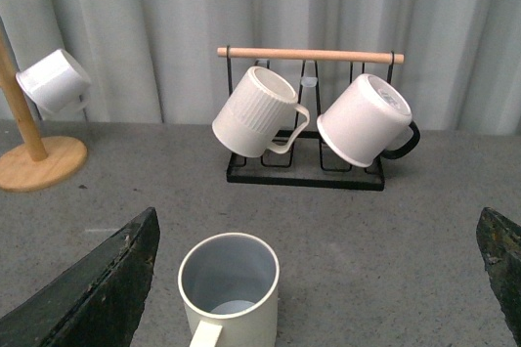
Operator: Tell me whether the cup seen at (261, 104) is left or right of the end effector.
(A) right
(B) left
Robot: (B) left
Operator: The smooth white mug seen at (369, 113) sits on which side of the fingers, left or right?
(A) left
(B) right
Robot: (B) right
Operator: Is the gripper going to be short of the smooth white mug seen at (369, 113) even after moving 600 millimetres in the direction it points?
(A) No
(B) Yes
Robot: (A) No
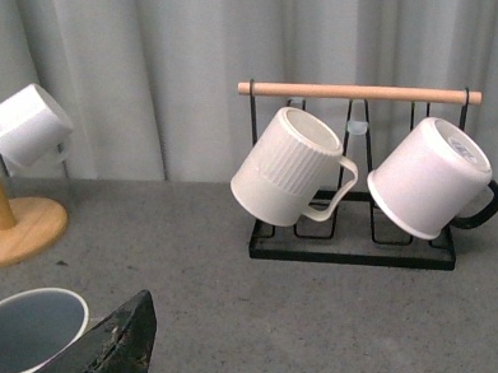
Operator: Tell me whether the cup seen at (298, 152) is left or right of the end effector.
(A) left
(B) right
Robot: (A) left
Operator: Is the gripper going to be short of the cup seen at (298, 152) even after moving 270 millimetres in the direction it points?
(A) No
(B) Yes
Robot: (B) Yes
